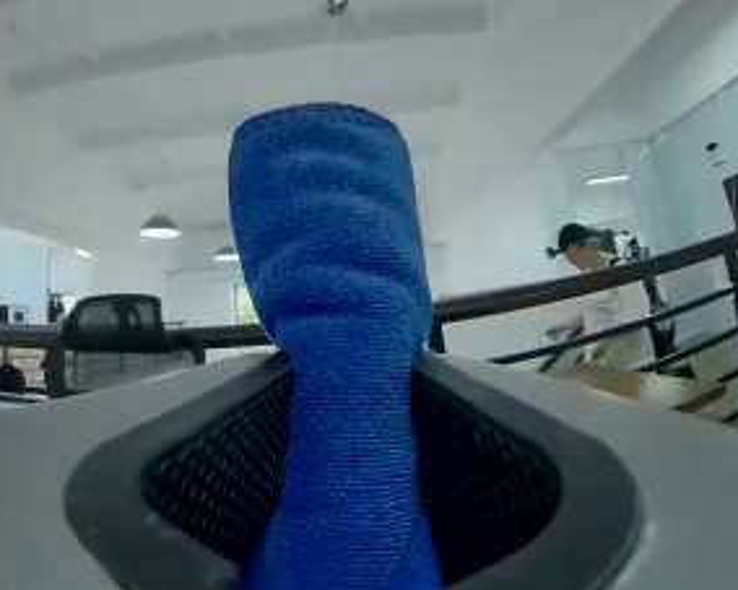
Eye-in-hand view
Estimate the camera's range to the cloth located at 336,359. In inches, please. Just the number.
4.2
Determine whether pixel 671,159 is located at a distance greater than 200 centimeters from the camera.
Yes
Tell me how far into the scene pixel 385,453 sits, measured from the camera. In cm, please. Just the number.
11.2
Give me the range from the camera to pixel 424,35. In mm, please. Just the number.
3336
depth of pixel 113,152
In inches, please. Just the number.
178.6
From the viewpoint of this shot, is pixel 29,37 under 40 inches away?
No
